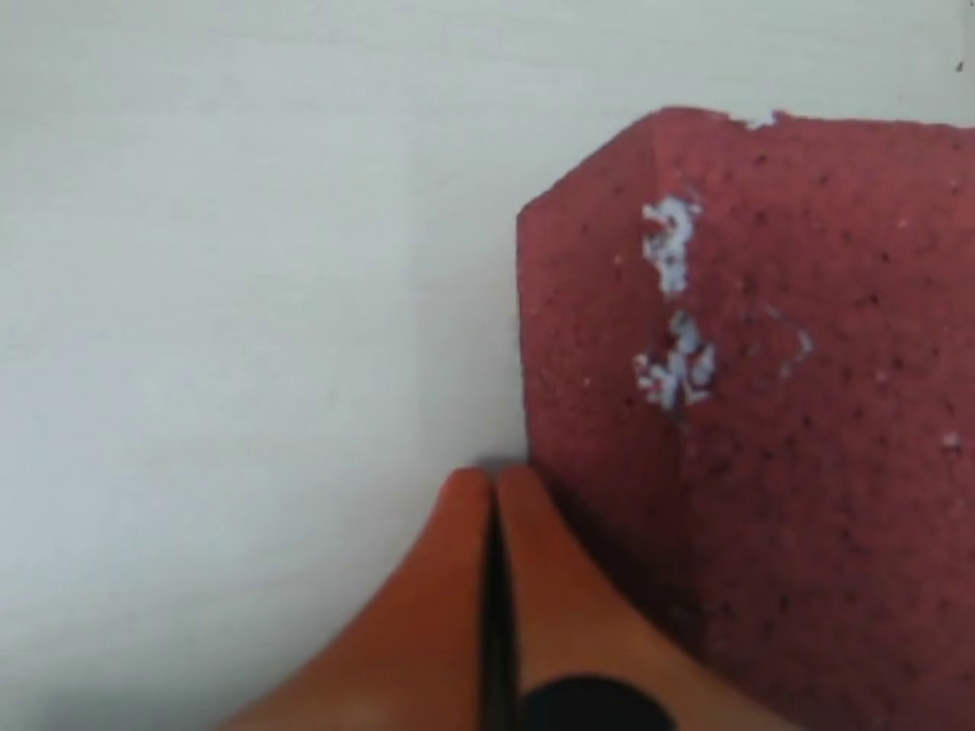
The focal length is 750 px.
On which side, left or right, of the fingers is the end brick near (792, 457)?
right

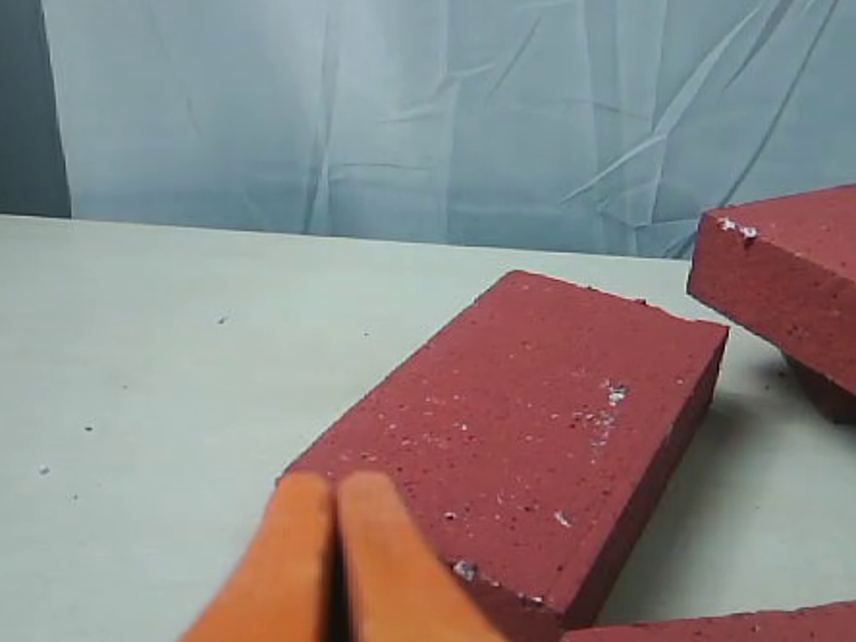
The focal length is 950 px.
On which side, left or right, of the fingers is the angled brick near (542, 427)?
right

